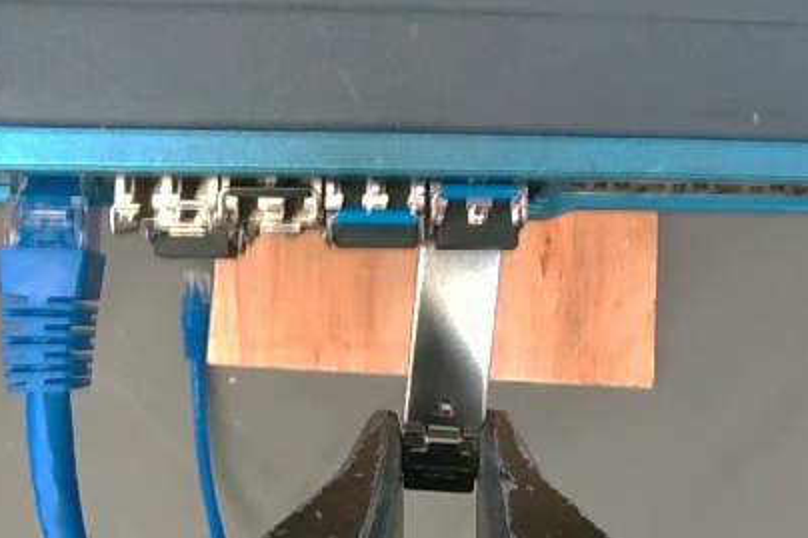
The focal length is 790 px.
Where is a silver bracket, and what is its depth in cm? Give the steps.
Location: (455, 315)
Edge pixels: (410, 365), (488, 372)
Span in pixels = sqrt((488 - 410)^2 + (372 - 365)^2) = 78 px
Real span: about 1.3 cm
Depth = focal length * real span / span in pixels = 790 * 1.3 / 78 = 13.2 cm
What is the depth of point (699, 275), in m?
0.419
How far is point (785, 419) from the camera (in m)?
0.418
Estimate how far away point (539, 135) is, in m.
0.101
